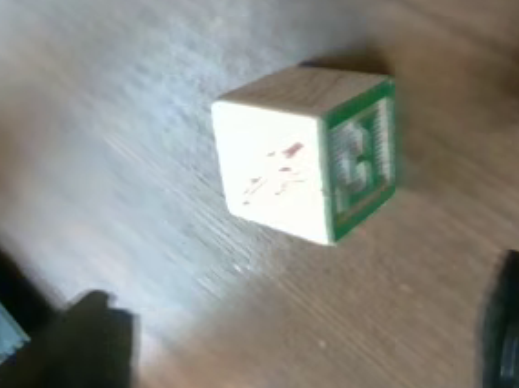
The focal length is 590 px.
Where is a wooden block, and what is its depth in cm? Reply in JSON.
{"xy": [305, 126], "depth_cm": 12.0}
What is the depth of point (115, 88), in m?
0.218
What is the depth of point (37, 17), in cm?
23.9
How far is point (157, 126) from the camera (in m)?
0.208
